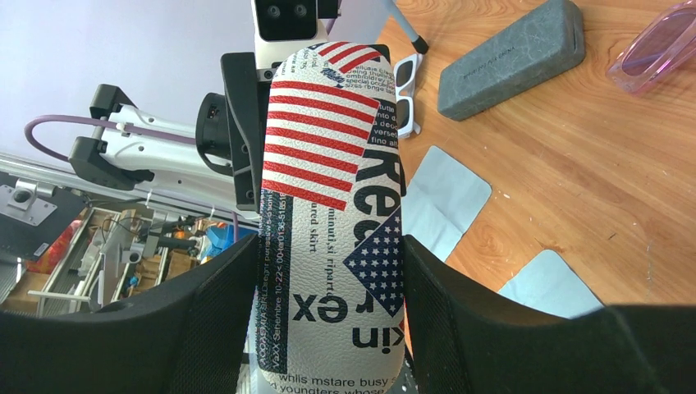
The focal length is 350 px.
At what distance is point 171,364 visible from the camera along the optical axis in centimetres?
6.7

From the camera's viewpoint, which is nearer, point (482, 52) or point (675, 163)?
point (675, 163)

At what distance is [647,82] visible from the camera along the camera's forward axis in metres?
0.25

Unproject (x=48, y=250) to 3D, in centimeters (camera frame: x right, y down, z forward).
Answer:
(-65.6, 12.3, 77.3)

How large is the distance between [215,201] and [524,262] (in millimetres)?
436

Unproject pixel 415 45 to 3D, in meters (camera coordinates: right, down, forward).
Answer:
(0.113, -0.238, 0.561)

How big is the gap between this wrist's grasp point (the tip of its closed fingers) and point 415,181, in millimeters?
370

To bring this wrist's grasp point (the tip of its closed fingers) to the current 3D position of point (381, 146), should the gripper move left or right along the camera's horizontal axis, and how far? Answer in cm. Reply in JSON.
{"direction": "right", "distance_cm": 2.0}

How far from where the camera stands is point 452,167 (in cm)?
44.1

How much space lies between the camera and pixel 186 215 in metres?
0.91

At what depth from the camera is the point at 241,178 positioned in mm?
226

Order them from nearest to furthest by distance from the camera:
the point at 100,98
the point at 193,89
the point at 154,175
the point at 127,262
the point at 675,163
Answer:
1. the point at 675,163
2. the point at 100,98
3. the point at 154,175
4. the point at 193,89
5. the point at 127,262

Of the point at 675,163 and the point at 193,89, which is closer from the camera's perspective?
the point at 675,163

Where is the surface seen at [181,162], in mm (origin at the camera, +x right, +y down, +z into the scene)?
(-178, -35, 385)

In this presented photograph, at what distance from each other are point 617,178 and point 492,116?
16.1 cm

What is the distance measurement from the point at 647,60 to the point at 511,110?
132mm

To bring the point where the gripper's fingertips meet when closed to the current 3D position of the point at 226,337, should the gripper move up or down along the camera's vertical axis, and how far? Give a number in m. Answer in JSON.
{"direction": "down", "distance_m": 0.020}

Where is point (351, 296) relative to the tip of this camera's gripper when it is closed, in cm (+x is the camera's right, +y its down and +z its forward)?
(0.8, 1.7, -2.4)

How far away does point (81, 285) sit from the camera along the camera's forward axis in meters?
4.09

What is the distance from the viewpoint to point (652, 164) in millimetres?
257

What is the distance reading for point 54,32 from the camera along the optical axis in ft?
2.15

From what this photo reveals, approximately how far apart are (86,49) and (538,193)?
2.686 feet

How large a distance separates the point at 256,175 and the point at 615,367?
6.39 inches

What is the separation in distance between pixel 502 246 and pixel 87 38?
0.81 metres

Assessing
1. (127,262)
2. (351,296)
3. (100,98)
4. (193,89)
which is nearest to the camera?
(351,296)

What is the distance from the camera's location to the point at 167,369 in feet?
0.21
